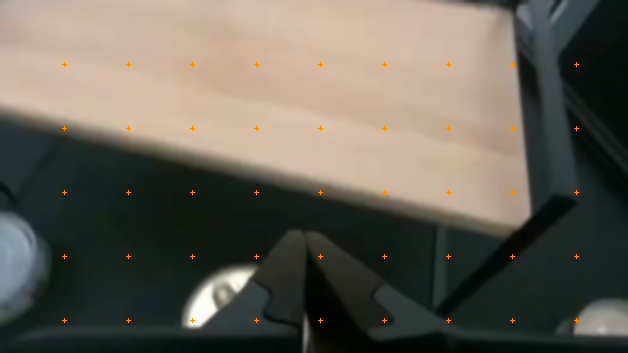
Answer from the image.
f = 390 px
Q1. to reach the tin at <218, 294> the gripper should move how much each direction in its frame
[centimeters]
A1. left by 4.8 / down by 12.2 / forward by 13.8

